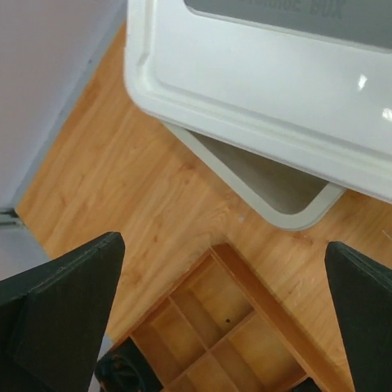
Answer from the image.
(1) Tell me which of the big white lid at (329, 91) and the pale bin at (272, 184) is more distant from the lens. Tell me briefly.
Solution: The pale bin sits farther back.
(2) Guess how far the wooden table at (142, 188) is from the lens. Tell me briefly.
Solution: It's 529 mm away.
(3) How far is the wooden tray at (232, 327) from where the picture was taken? Tell me briefly.
Solution: 447 mm from the camera.
(4) I'm wondering how far the wooden table at (142, 188) is from the big white lid at (329, 91). Tell me briefly.
Solution: The distance is about 337 mm.
(5) How far do you reckon pixel (35, 168) is from the pale bin at (272, 184)? Tell me briefly.
Solution: 491 mm
(6) Depth to pixel (357, 139), please. Tell me briefly.
Solution: Estimated at 238 mm.
(7) hey which is further back, pixel (114, 126) or pixel (35, 168)
Tell me briefly.
Solution: Probably pixel (35, 168).
(8) How far would I have to move to get from pixel (364, 125) to pixel (357, 139) in a straight line? Tell me briefly.
Solution: Around 10 mm.
